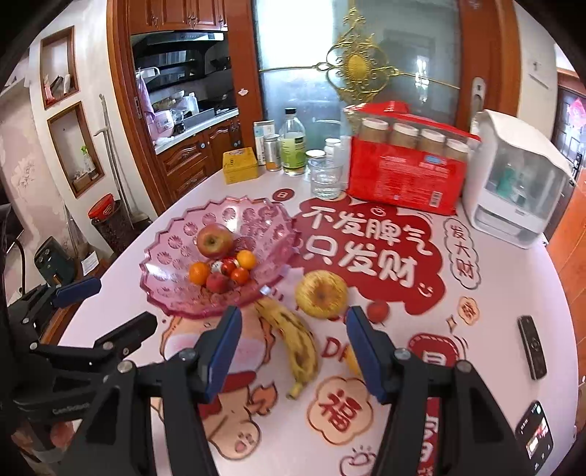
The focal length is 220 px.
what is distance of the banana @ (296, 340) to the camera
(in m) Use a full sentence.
The banana @ (296, 340) appears at a camera distance of 0.256 m.

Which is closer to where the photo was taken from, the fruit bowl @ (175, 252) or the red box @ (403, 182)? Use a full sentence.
The fruit bowl @ (175, 252) and the red box @ (403, 182) differ in depth, and the closer of them is the fruit bowl.

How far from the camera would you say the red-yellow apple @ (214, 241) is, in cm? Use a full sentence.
The depth of the red-yellow apple @ (214, 241) is 36.9 cm.

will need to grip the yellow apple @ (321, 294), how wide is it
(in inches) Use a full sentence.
To grasp the yellow apple @ (321, 294), the gripper must open about 2.8 in.

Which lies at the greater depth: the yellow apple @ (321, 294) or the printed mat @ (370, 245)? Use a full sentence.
Ranking the yellow apple @ (321, 294) and the printed mat @ (370, 245) by depth, the farther comes out as the printed mat.

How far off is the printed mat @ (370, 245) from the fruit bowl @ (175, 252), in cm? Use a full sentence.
Going straight from the fruit bowl @ (175, 252) to the printed mat @ (370, 245) covers 36.7 cm.

